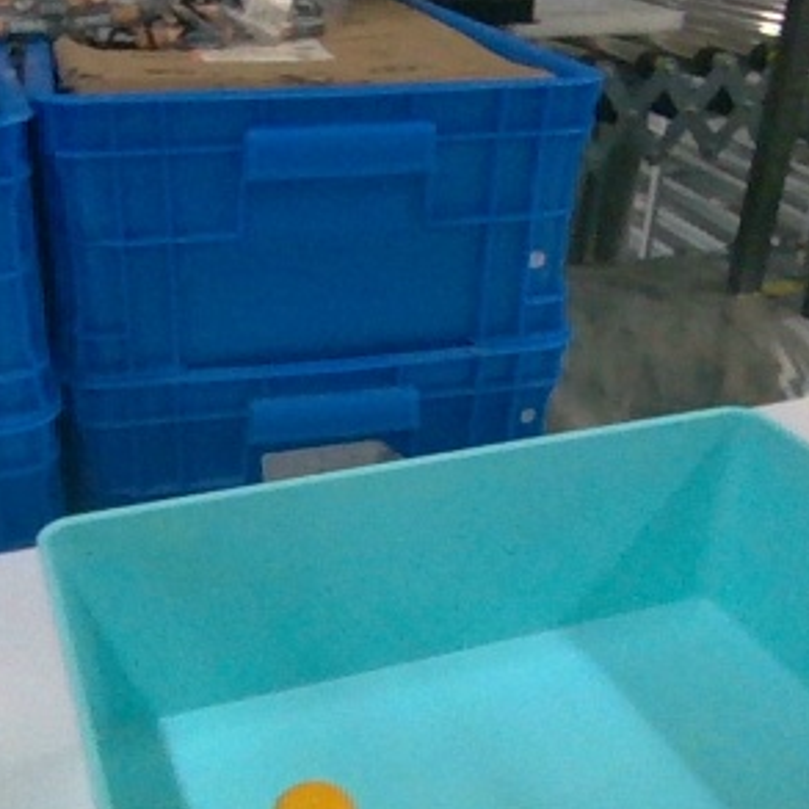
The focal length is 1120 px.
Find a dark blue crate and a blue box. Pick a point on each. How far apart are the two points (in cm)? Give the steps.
Dark blue crate: at (183, 434), depth: about 66.4 cm
Blue box: at (318, 222), depth: about 62.5 cm
Difference across the image: about 14.2 cm
Depth difference = 66.4 - 62.5 = 3.9 cm
Total distance = sqrt(difference across the image^2 + depth difference^2) = sqrt(14.2^2 + 3.9^2) = 14.7 cm
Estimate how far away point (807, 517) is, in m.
0.463
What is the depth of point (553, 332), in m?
0.708
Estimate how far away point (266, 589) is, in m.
0.447
